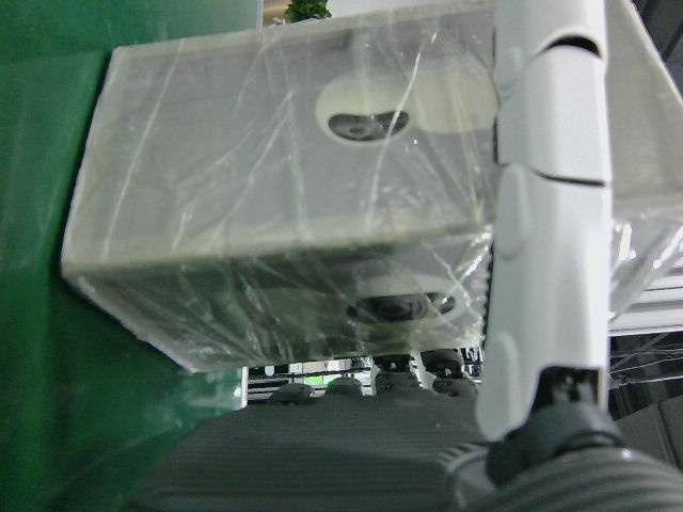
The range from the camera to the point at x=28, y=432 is 107 mm.
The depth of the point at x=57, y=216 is 116 mm.
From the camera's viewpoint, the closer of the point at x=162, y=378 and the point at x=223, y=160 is the point at x=223, y=160.
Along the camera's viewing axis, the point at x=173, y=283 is 117 mm out.
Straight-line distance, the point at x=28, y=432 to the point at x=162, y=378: 65 mm.
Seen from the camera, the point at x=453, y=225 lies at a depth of 106 mm.
